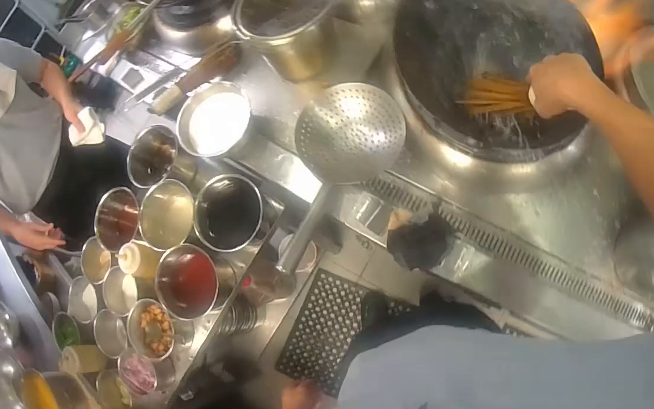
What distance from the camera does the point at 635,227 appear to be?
60.4cm

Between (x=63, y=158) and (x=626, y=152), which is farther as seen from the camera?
(x=63, y=158)

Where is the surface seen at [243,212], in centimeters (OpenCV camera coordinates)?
(-18.7, 2.1, 80.0)

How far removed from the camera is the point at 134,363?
0.713 m

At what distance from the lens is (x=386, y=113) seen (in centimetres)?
76.5

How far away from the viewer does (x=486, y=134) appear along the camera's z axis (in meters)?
0.590

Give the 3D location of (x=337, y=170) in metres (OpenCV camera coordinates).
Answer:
(0.022, -0.074, 0.785)

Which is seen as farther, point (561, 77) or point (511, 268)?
point (511, 268)

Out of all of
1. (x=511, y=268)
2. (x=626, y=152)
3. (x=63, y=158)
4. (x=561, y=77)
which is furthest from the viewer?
(x=63, y=158)

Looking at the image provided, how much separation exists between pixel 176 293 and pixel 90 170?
520 millimetres

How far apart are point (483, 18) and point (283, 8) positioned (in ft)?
1.429

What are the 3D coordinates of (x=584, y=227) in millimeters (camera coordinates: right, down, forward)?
(564, 71, 651)

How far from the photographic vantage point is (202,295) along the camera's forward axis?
2.421ft

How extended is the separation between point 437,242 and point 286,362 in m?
1.009

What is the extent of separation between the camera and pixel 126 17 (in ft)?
3.248

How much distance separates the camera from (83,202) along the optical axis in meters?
0.965

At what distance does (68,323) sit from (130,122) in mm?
1472

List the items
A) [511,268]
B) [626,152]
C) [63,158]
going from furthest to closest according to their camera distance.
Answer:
[63,158], [511,268], [626,152]

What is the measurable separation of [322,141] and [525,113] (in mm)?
439

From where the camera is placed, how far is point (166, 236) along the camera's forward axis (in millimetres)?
785

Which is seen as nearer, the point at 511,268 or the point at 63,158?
the point at 511,268

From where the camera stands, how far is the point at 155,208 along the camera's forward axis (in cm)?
75.6

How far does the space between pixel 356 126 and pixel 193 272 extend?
478mm
